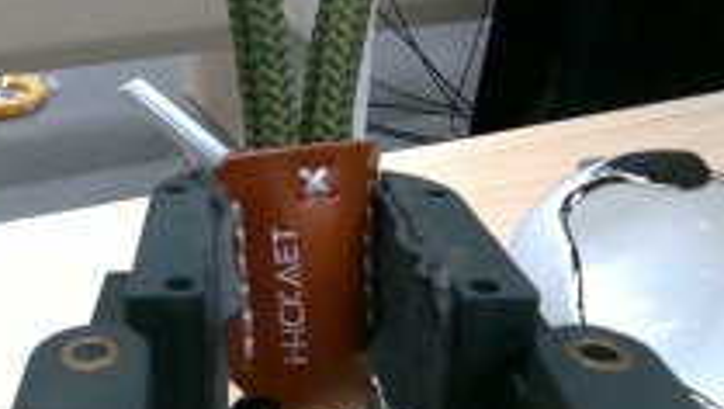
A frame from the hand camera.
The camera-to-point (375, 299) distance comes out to 0.102 m.
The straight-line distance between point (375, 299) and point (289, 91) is 0.030 m.
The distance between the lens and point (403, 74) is 1.979 m.
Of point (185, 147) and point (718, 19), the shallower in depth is point (185, 147).
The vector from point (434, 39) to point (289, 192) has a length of 1.877 m.
